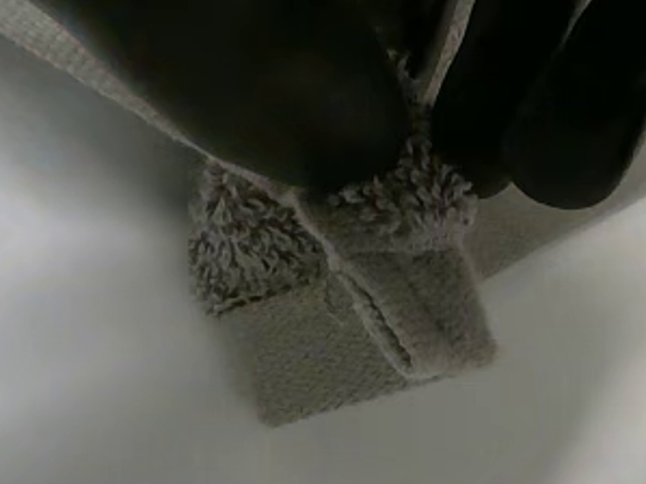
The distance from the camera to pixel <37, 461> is 13.5 cm.
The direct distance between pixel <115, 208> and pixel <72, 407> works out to 3.8 cm.
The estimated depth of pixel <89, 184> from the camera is 16.1 cm.
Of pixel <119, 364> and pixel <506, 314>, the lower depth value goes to pixel <119, 364>.
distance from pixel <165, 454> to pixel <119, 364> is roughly 1.7 cm
